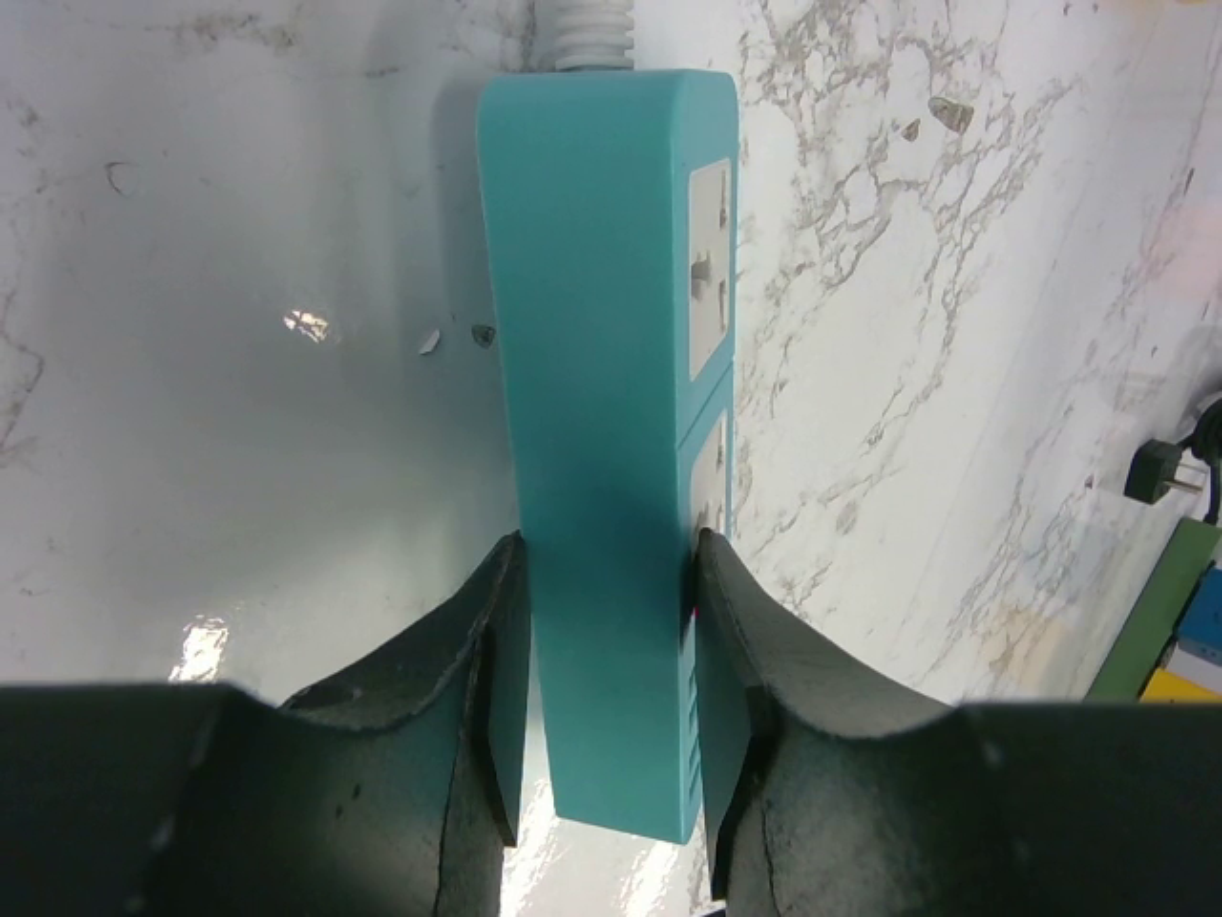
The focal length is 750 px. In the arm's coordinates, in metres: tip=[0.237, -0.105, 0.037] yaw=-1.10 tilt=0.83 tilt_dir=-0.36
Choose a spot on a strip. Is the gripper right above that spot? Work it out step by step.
Strip: pixel (602, 363)
Where the gripper would land: (613, 554)
Offset right in the image ≈ -0.012 m
Offset up in the image ≈ 0.043 m
Image right, in the arm's axes = (cos(yaw), sin(yaw)) = (cos(-1.10), sin(-1.10)) = (0.454, -0.891)
Image up, in the arm's axes = (-sin(yaw), cos(yaw)) = (0.891, 0.454)
Move = offset right · image right + offset up · image up = -0.012 · (0.454, -0.891) + 0.043 · (0.891, 0.454) = (0.033, 0.030) m
Goal = tip + move = (0.237, -0.105) + (0.033, 0.030) = (0.270, -0.075) m
Distance to move = √(0.033² + 0.030²) = 0.045 m
Lined up (within 0.02 m)? 0.045 ≥ 0.02, so no
